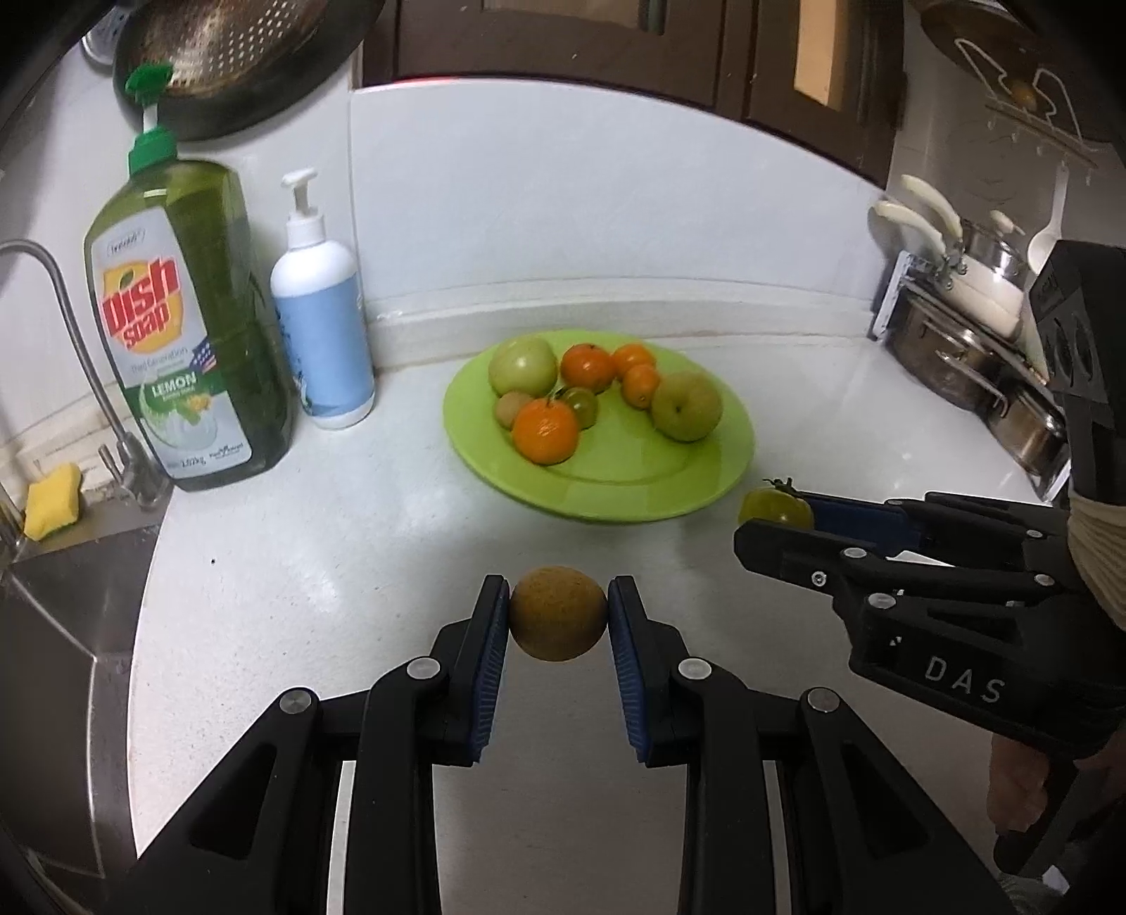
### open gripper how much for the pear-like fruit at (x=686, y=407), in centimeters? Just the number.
5.0

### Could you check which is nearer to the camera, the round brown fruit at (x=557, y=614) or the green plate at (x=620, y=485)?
round brown fruit

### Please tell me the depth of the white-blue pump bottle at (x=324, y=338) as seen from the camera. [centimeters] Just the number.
23.9

